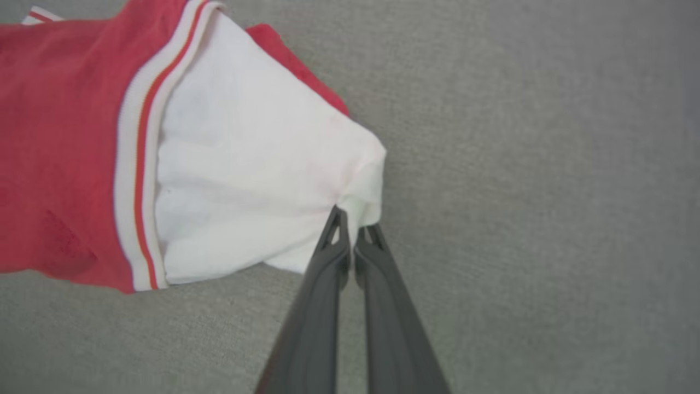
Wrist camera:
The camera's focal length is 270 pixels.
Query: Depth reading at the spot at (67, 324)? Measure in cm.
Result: 16.1
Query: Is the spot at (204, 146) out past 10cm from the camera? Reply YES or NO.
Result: YES
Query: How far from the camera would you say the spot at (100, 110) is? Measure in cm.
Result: 16.6
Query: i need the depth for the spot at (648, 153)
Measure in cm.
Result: 16.4
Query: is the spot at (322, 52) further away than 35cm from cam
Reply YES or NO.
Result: NO
